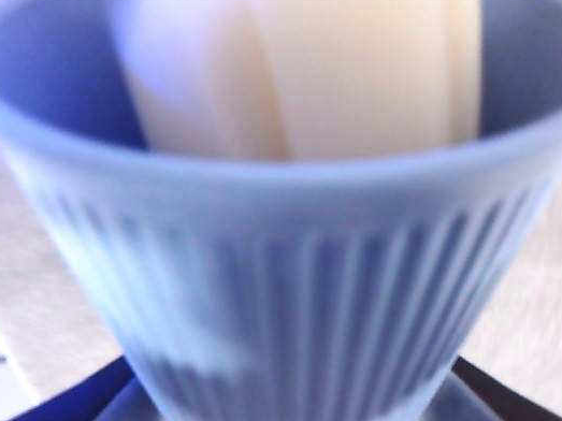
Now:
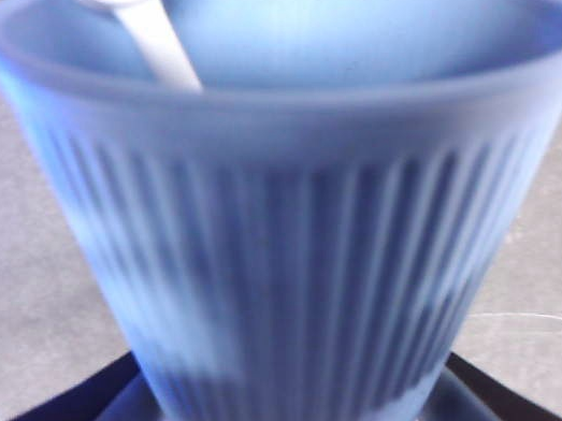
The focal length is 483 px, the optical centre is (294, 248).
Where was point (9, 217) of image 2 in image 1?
hidden
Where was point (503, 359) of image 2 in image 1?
[534, 314]
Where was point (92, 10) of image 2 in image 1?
out of view
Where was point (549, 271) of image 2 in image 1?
out of view
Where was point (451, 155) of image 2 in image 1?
moved
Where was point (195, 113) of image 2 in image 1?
moved
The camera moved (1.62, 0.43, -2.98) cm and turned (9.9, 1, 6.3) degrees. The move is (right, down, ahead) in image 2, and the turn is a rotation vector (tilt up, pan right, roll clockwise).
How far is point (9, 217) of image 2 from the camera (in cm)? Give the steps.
Match in image 1: hidden, so can't triangulate
Depth ~ 18.4 cm
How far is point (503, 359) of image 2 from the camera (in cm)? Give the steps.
Match in image 1: (534, 314)
Lens distortion: small
With the camera's turn undone = (534, 314) rotated by (-9.9, -1, -6.3) degrees = (542, 373)
Parallax in x = 542 - 503 = 39 px
Pixels from centre = 542 - 294 = 248 px
Depth = (focal length * move right - pixels from centre * move ahead) / parallax = (483 * 1.62 - 248 * (-2.98)) / 39 = (782.46 - (-739.04)) / 39 = 1521.5 / 39 = 39.0 cm
